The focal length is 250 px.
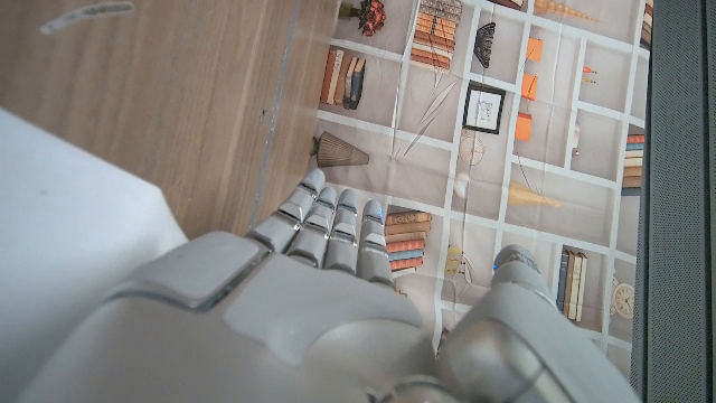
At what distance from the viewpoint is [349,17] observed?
595 mm

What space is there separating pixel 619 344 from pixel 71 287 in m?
0.958

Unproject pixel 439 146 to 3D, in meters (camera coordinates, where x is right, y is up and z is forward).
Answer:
(0.183, 0.142, 0.595)

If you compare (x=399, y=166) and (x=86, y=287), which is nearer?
(x=86, y=287)

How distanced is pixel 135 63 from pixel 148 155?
38mm

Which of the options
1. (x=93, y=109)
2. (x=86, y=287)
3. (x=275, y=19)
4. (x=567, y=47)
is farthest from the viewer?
(x=567, y=47)

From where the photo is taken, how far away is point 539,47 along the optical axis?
63.6 cm

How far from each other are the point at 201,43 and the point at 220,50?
0.070 ft

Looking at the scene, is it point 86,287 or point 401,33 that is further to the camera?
point 401,33

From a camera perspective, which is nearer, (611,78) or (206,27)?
(206,27)

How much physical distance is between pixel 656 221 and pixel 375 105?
4.842 feet

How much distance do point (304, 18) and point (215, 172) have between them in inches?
10.92

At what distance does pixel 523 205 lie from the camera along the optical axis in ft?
2.002

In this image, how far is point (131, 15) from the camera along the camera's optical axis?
10.4 centimetres

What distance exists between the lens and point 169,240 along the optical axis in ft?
0.326

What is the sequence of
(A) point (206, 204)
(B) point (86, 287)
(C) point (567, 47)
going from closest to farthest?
(B) point (86, 287)
(A) point (206, 204)
(C) point (567, 47)

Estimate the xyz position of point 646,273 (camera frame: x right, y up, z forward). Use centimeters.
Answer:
(131.7, -27.2, 115.4)

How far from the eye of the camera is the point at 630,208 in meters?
0.641

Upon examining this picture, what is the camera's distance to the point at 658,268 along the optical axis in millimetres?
1121

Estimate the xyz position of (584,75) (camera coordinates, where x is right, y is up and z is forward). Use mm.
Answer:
(576, 323, 645)

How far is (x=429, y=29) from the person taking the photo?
61.0 cm

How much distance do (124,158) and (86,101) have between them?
25 millimetres

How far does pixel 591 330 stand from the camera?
2.033 ft
